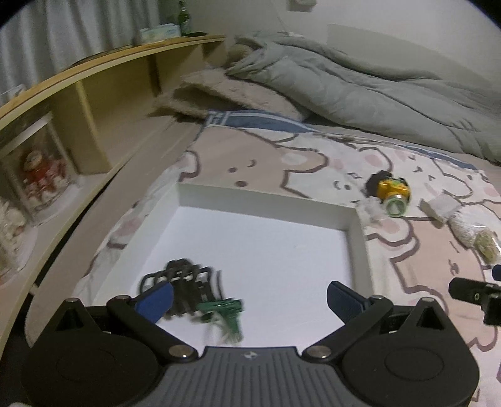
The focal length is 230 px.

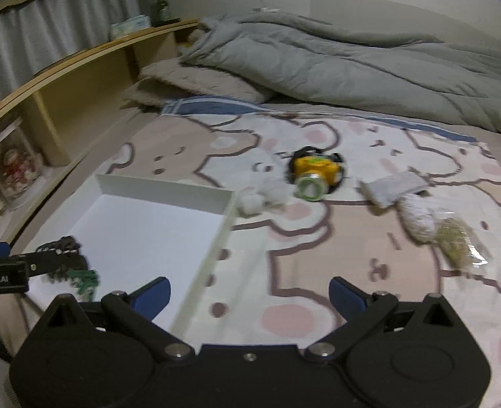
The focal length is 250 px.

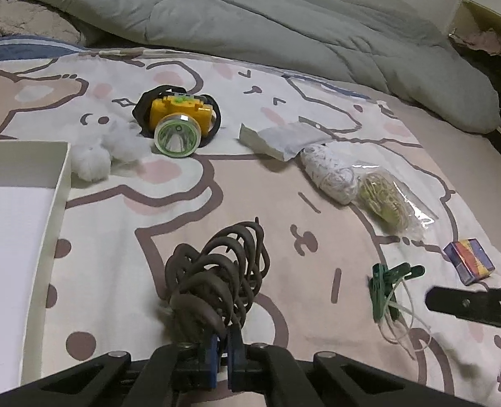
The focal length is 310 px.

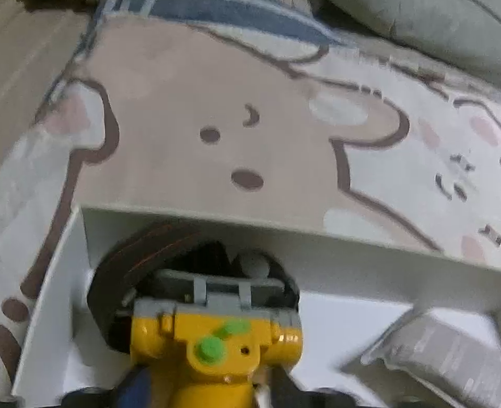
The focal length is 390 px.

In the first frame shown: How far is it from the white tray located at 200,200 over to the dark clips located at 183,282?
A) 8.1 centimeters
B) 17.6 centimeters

B

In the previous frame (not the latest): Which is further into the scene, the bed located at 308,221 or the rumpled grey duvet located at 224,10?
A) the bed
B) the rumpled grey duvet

B

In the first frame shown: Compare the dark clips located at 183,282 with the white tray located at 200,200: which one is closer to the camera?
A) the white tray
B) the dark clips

B

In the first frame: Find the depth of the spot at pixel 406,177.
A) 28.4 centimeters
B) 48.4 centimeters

B

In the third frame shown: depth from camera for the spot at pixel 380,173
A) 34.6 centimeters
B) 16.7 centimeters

A

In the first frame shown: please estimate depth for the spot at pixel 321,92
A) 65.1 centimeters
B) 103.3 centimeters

A

